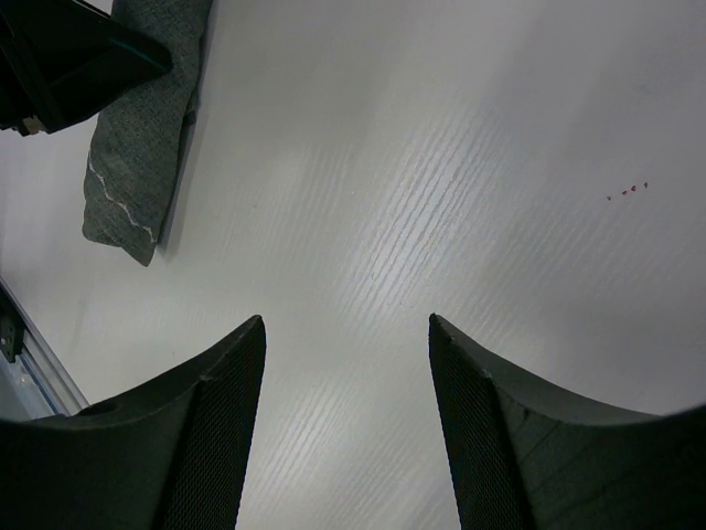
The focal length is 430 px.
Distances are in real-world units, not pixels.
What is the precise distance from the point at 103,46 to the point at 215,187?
0.322 feet

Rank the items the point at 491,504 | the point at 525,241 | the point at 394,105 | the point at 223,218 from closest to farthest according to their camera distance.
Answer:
the point at 491,504 < the point at 525,241 < the point at 394,105 < the point at 223,218

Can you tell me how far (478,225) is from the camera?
0.195m

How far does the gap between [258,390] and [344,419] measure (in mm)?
130

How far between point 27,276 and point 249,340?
0.507 meters

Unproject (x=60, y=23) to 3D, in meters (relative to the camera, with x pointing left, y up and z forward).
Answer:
(0.144, 0.119, 0.211)

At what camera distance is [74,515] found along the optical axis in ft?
0.174

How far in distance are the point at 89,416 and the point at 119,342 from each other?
37.1 cm

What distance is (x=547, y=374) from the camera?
187mm

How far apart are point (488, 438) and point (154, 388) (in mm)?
70

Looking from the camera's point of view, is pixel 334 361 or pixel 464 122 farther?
pixel 334 361

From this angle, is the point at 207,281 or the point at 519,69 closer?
the point at 519,69

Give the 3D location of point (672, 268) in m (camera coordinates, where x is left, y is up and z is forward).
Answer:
(-0.118, -0.001, 0.157)

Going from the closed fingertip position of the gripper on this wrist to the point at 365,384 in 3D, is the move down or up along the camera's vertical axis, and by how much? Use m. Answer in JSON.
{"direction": "down", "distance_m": 0.046}

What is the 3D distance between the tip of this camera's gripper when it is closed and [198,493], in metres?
0.074

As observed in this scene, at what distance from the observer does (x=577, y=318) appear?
0.177 metres

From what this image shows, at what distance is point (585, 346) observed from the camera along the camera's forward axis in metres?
0.177

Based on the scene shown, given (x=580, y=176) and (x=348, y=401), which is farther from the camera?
(x=348, y=401)

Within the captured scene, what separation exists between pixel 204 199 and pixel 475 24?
201 mm

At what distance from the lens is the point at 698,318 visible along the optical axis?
155 millimetres

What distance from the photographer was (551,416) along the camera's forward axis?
0.069m

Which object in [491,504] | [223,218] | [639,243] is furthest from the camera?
[223,218]

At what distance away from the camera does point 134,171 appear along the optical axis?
30.2 cm

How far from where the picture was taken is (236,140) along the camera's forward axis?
27.2 cm

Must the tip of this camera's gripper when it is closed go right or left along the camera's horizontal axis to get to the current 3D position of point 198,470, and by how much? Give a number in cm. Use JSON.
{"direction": "left", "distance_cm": 2.8}

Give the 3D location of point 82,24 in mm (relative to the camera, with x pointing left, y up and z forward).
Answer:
(137, 123, 218)

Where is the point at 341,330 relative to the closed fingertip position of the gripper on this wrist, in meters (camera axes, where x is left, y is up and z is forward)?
(0.004, -0.016, 0.099)
